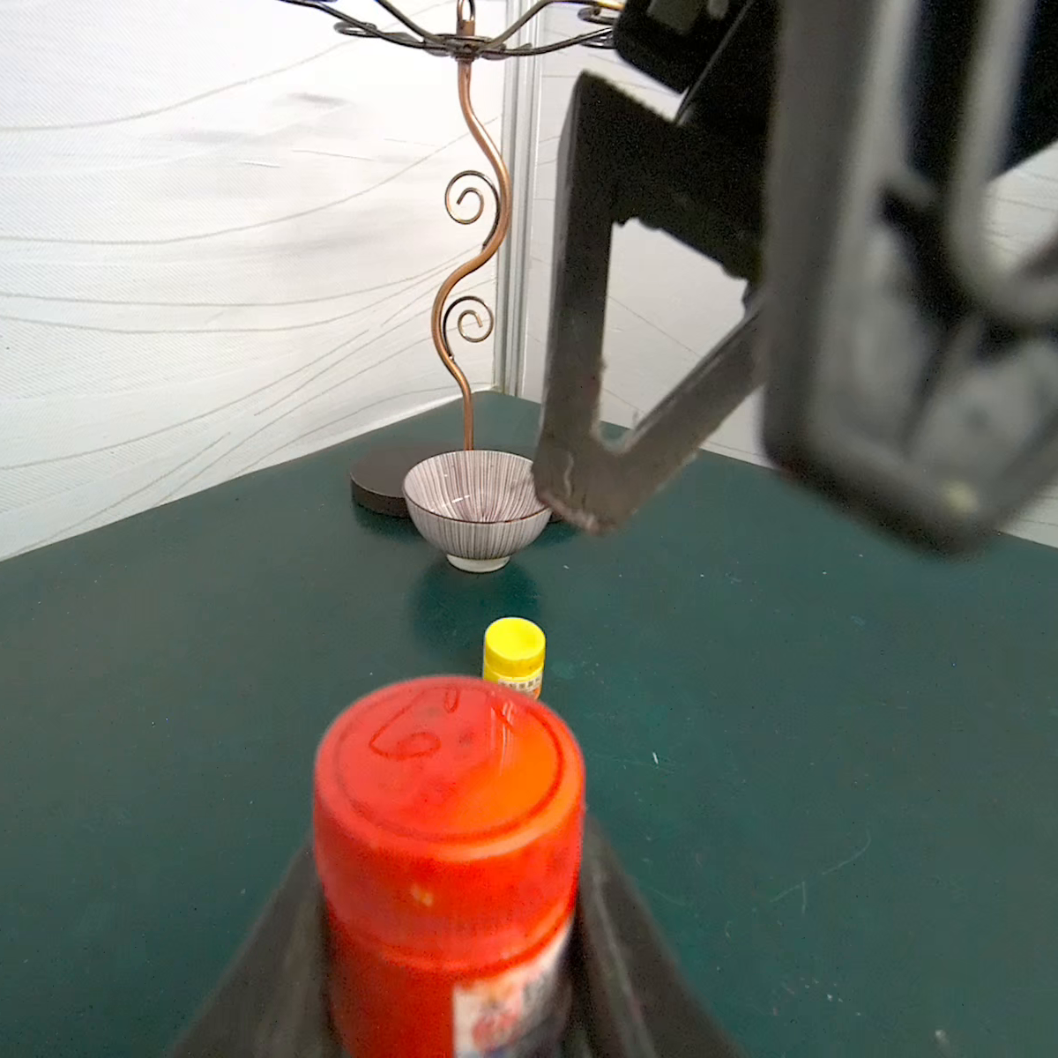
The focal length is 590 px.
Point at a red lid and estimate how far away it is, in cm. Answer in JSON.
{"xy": [449, 765], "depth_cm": 7.4}
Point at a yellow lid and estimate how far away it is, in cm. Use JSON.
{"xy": [513, 644], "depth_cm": 31.2}
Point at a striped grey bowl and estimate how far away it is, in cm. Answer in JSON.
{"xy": [455, 482], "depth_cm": 46.6}
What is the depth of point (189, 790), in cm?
27.8
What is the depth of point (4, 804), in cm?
27.2
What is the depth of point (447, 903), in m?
0.064
